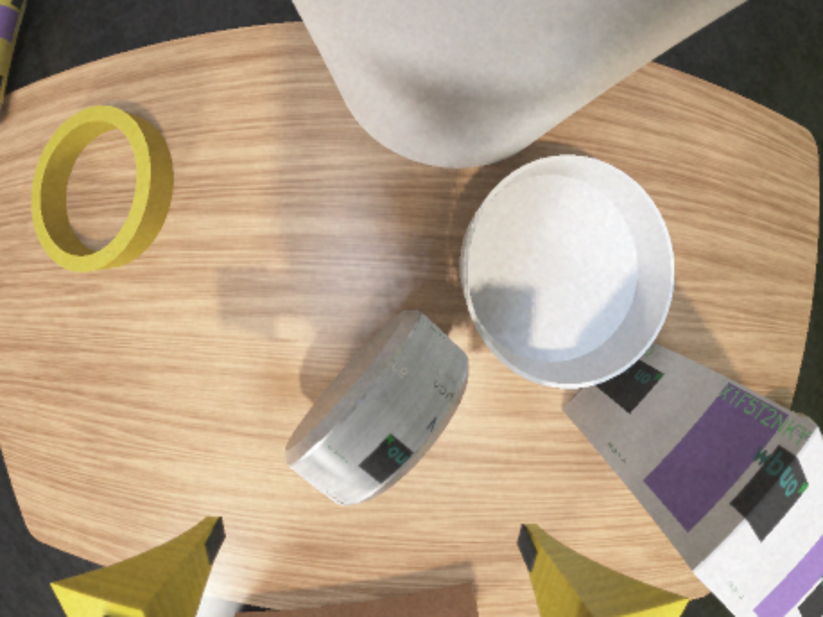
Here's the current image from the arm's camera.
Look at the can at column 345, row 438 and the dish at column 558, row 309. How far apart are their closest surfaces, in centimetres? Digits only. 1.0
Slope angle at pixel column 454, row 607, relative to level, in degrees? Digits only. 90
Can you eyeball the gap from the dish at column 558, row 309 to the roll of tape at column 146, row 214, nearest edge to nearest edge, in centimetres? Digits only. 15.5
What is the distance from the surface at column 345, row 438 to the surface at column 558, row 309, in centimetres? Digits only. 12.9
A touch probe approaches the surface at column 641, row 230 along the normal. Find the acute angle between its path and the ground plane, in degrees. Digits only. 6
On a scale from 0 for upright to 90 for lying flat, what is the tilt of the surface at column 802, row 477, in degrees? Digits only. 90
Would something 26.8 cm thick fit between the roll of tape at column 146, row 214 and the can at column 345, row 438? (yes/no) No.
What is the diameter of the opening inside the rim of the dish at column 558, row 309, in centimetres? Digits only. 9.9
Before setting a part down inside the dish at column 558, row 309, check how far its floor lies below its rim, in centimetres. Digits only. 2.9
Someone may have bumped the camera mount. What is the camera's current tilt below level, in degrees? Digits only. 82
